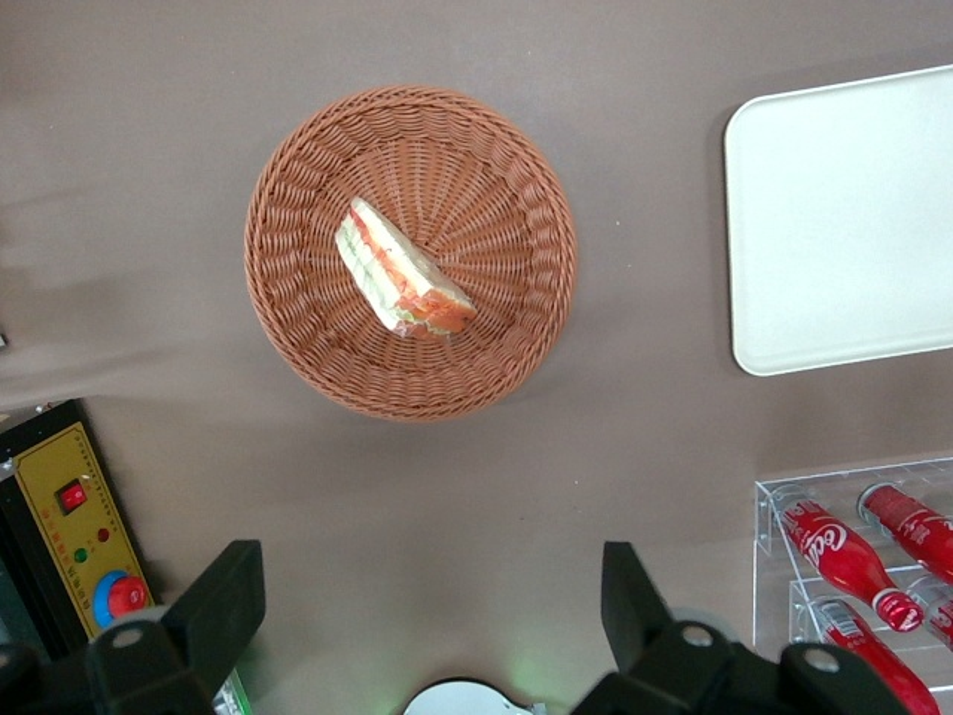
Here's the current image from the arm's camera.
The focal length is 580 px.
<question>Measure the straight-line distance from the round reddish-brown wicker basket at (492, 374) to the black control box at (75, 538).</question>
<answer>About 432 millimeters</answer>
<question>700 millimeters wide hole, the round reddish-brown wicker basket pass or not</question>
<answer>Yes</answer>
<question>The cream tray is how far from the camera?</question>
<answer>About 551 millimeters</answer>
